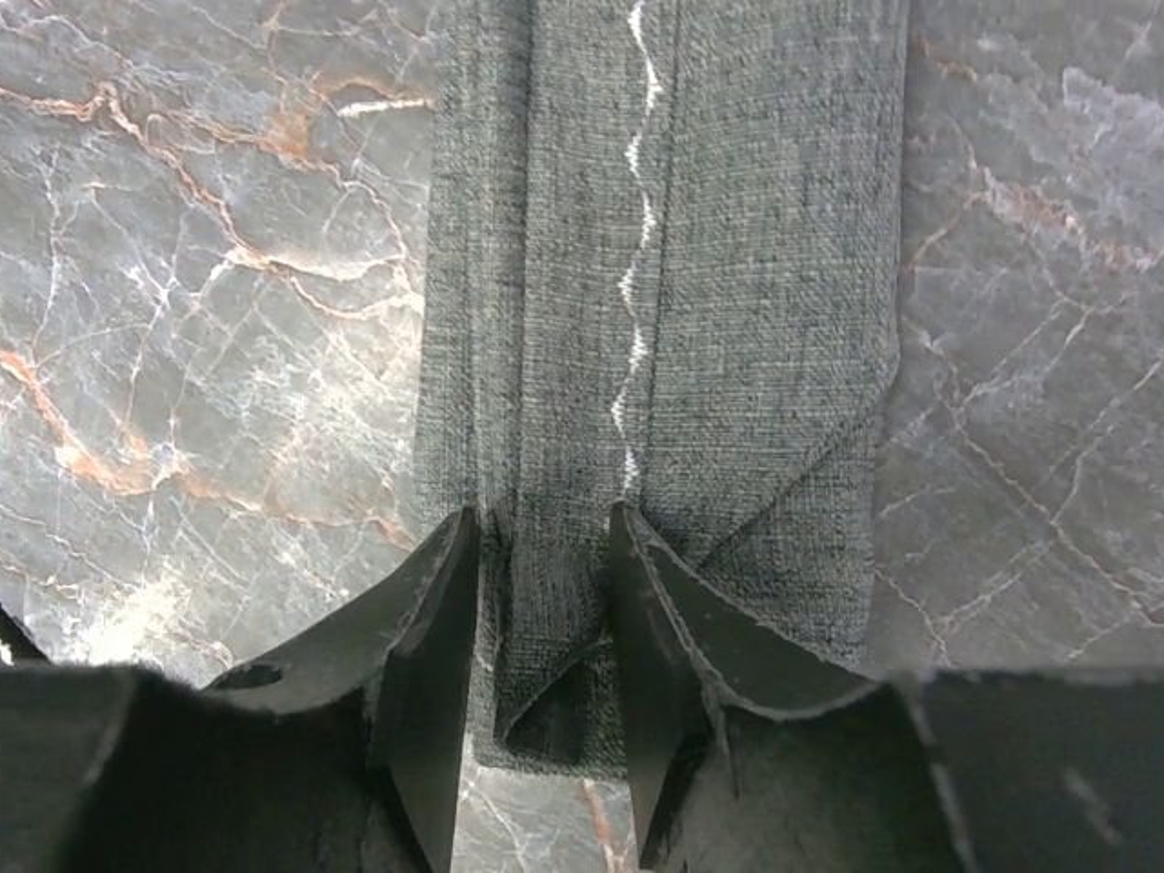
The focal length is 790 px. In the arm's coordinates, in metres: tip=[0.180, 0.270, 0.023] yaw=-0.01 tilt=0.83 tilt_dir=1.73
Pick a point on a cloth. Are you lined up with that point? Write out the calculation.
Cloth: pixel (659, 337)
Spot straight below the gripper: (547, 522)
Gap right in the image ≈ 0.022 m
Gap up in the image ≈ 0.036 m
Image right, in the arm's axes = (cos(yaw), sin(yaw)) = (cos(-0.01), sin(-0.01)) = (1.000, -0.010)
Image up, in the arm's axes = (-sin(yaw), cos(yaw)) = (0.010, 1.000)
Move = gap right × image right + gap up × image up = 0.022 × (1.000, -0.010) + 0.036 × (0.010, 1.000) = (0.022, 0.036) m
Goal = tip + move = (0.180, 0.270) + (0.022, 0.036) = (0.202, 0.306) m
Distance to move = √(0.022² + 0.036²) = 0.042 m
Lined up (within 0.02 m)? 0.042 ≥ 0.02, so no
